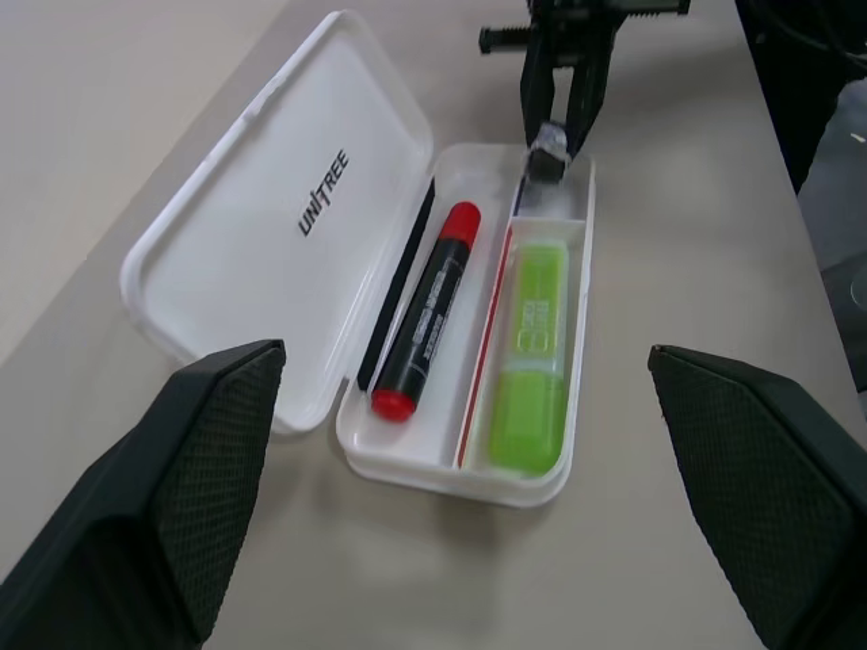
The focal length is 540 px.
**Question:** Which half of the frame is the worse place to drop a tool that must not touch the lid, left or right?
**Answer:** left

**Question:** After rotating the photo 90 degrees counterclockwise, is the black strip higher or lower than the lime-green marker at pixel column 529, row 420?
**Answer:** lower

**Question:** If a card slides sideways across the lens and the lime-green marker at pixel column 529, row 420 is still visible after the black strip is hidden, which side did the card come from, right or left?
**Answer:** left

**Question:** Which of the red-capped black marker at pixel column 401, row 379 or the lid would a wiper moving upward from the image's bottom border reach sooner?
**Answer:** the red-capped black marker

